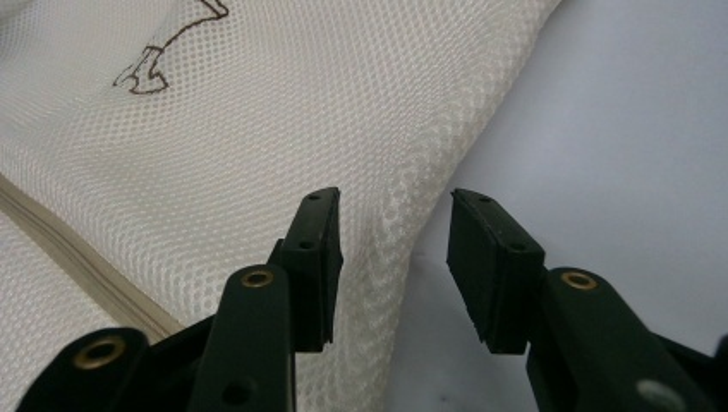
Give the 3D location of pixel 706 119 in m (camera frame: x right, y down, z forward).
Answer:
(0.121, -0.030, 0.130)

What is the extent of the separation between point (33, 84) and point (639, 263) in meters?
0.34

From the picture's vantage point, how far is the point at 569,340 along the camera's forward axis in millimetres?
56

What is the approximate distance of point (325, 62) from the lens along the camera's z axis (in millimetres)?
184

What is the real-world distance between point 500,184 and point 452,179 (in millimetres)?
20

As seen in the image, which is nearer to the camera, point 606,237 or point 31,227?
point 606,237

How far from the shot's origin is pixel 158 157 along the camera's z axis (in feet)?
0.59

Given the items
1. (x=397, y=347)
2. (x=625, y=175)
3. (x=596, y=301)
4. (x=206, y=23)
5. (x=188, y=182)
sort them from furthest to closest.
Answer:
(x=206, y=23)
(x=188, y=182)
(x=625, y=175)
(x=397, y=347)
(x=596, y=301)

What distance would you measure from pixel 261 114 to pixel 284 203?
0.06 m

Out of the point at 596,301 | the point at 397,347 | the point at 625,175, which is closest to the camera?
the point at 596,301

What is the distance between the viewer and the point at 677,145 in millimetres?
128

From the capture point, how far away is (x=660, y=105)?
13.6 centimetres

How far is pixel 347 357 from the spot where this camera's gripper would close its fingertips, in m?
0.04

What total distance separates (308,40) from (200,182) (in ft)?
0.30

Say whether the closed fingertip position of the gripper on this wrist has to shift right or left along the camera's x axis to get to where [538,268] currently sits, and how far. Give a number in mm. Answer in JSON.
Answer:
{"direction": "right", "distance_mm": 24}

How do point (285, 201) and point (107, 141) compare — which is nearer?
point (285, 201)

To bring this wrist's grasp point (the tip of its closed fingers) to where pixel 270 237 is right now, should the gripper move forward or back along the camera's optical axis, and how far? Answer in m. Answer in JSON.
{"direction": "forward", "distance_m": 0.023}

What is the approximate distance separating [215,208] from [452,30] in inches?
5.05

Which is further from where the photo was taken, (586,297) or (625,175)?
(625,175)

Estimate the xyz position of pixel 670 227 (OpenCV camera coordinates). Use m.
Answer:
(0.096, 0.007, 0.115)

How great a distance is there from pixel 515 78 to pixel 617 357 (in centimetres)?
11.8

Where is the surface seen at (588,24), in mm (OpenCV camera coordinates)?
(98, -79, 161)

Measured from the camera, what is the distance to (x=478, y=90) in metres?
0.12

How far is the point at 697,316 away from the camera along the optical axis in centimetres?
10.2

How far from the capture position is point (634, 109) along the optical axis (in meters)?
0.14

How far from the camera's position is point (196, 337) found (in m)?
0.06

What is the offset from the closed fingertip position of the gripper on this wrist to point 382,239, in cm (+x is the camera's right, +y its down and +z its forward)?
(-0.4, 0.3, -0.8)
